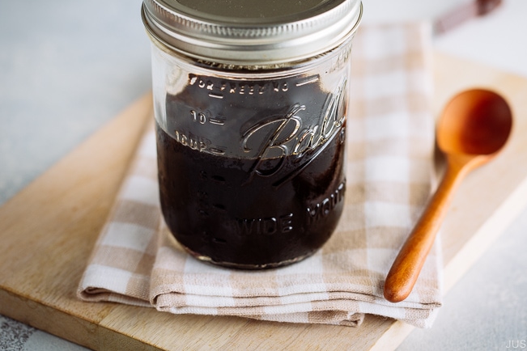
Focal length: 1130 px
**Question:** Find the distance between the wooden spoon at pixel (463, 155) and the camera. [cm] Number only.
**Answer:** 57.1

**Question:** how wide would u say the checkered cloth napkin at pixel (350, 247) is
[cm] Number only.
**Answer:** 17.6

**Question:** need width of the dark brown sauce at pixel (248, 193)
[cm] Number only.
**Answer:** 8.0

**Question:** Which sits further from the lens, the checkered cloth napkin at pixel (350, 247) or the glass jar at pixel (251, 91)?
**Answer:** checkered cloth napkin

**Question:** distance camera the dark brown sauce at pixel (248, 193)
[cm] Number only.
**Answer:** 47.6

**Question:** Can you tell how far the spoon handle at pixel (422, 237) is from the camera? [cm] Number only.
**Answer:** 50.2

